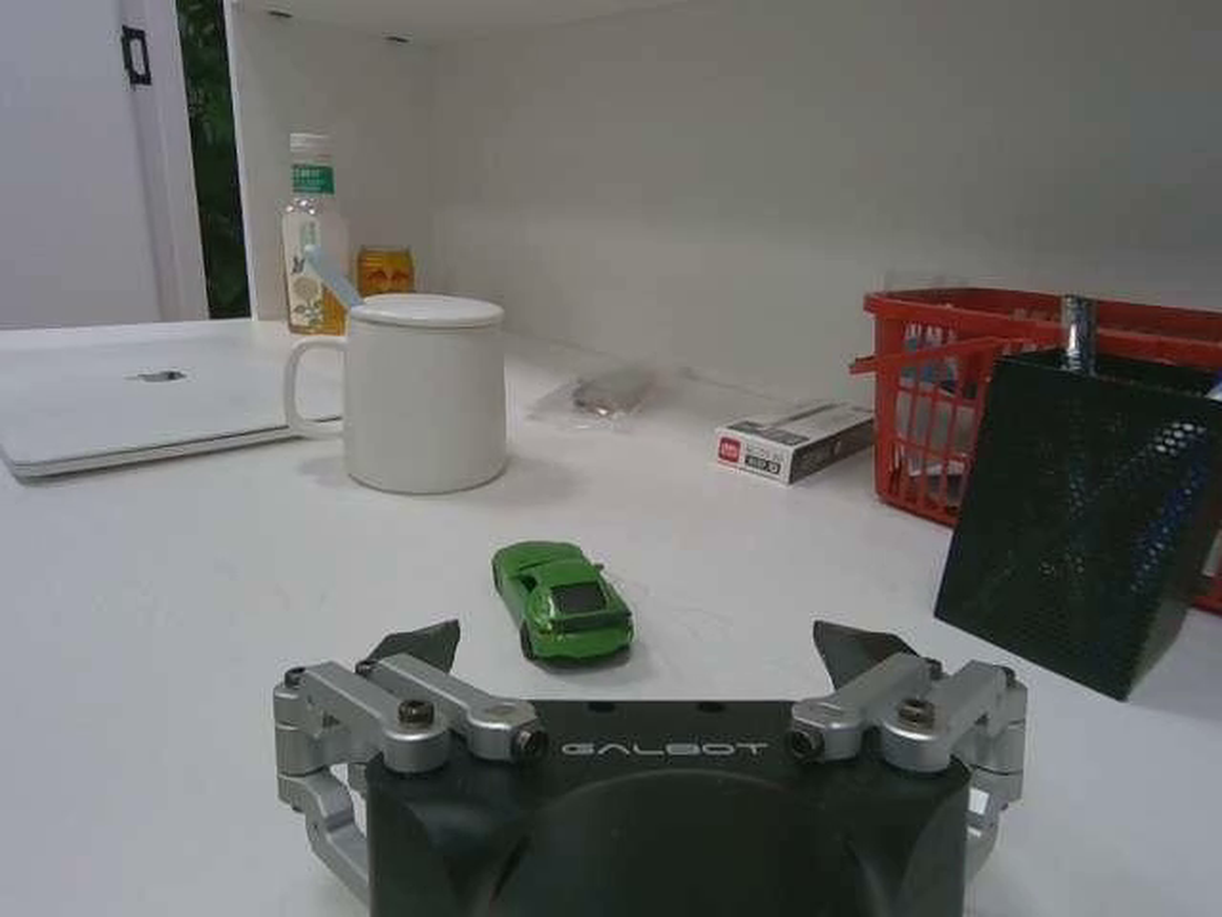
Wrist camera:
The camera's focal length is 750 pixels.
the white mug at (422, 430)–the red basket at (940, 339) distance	270 mm
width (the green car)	34 mm
